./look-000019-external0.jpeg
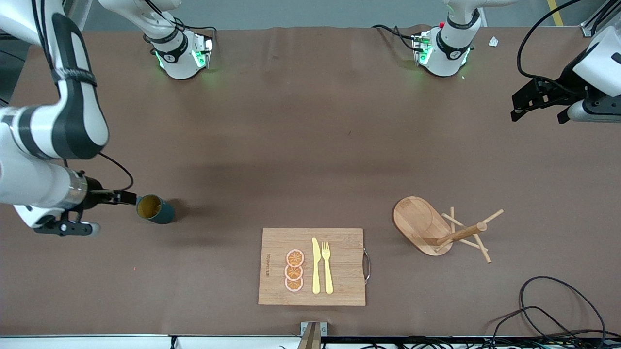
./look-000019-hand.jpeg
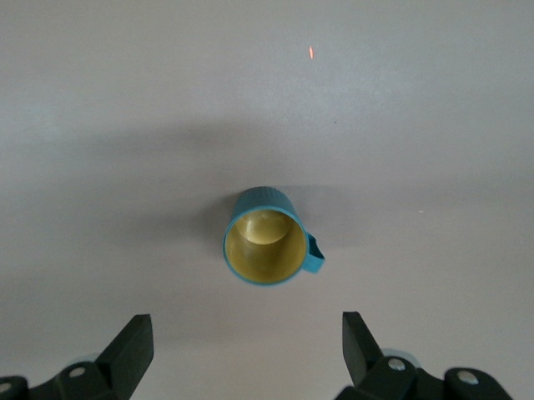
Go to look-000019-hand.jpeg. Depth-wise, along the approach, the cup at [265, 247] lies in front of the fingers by 23.6cm.
